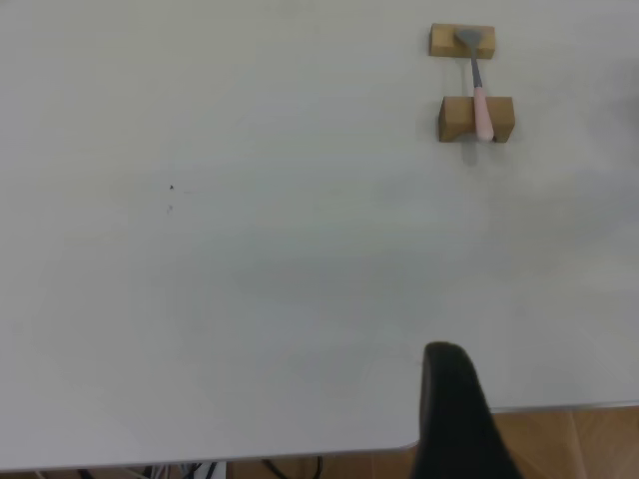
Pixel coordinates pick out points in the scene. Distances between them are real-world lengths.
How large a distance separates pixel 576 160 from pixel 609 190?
0.039 meters

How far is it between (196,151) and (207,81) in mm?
81

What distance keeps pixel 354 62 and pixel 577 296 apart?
0.993 feet

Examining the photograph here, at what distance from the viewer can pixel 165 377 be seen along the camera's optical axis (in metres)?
0.471

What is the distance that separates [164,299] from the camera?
49.8cm

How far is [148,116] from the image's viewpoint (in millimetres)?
578

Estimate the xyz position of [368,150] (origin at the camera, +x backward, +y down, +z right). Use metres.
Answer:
(-0.560, -0.089, 0.039)

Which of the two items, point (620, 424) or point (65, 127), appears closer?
point (65, 127)

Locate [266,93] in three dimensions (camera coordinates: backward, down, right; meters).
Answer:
(-0.589, -0.148, -0.058)

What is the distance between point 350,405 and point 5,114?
419 mm

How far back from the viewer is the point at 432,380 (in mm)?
106

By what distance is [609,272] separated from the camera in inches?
19.93

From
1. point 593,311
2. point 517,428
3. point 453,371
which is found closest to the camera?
point 453,371

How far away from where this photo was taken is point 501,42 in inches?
24.16

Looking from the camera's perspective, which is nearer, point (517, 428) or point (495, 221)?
point (495, 221)

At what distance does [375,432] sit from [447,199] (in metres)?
0.210

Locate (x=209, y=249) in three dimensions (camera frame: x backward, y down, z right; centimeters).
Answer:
(-51.7, 0.3, -9.9)

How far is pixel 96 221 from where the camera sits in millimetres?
530

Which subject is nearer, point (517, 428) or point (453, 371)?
point (453, 371)

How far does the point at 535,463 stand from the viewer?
4.279 ft

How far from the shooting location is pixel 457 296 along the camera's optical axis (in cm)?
49.8

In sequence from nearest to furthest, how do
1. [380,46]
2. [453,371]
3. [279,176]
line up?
[453,371] < [279,176] < [380,46]

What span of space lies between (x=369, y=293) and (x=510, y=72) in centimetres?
27.1
